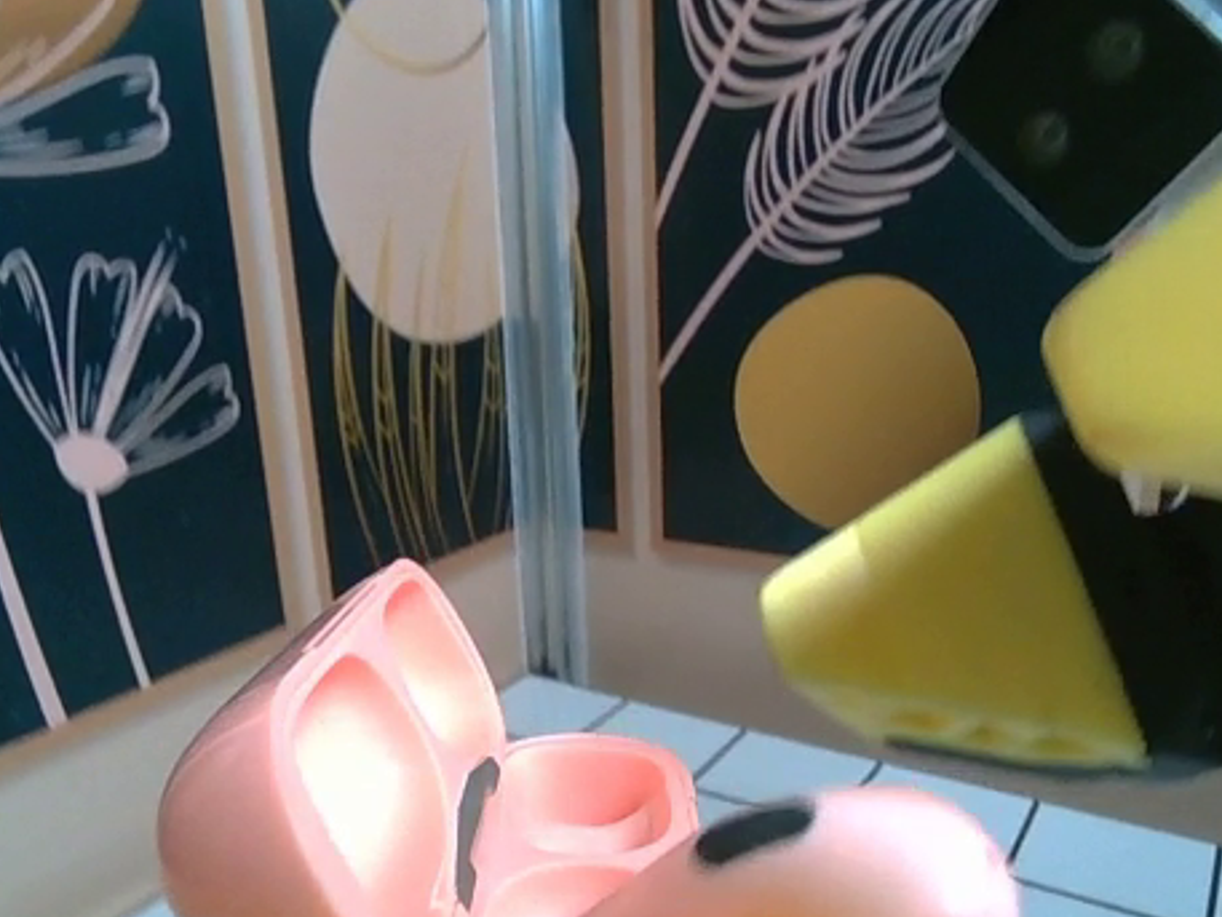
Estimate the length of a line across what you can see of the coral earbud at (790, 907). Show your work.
Actual size ~ 2.6 cm
Endpoints: (594, 907), (1017, 907)
Apparent size = 1017 - 594 = 423 px
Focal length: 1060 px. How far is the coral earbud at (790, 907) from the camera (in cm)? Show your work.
Distance from the camera = focal length * actual size / apparent size = 1060 * 2.6 / 423 = 6.5 cm
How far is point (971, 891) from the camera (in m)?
0.063
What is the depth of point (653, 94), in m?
0.751
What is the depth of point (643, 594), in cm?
88.3
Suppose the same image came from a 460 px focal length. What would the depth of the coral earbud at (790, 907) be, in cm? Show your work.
Distance from the camera = focal length * actual size / apparent size = 460 * 2.6 / 423 = 2.8 cm
